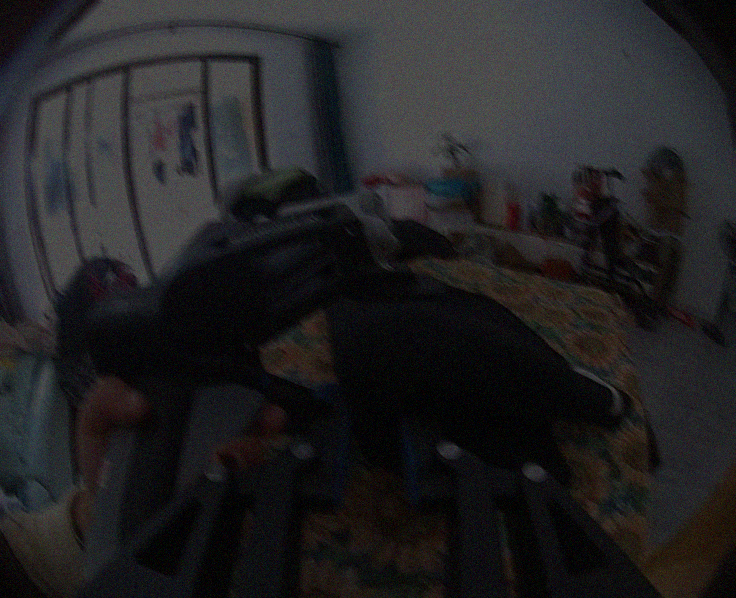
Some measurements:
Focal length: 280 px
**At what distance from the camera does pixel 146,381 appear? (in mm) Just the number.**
100

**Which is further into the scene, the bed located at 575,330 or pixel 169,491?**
bed located at 575,330

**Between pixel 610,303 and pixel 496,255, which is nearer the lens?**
pixel 610,303

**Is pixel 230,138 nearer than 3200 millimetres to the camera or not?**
Yep

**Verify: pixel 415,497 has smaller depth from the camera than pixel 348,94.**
Yep

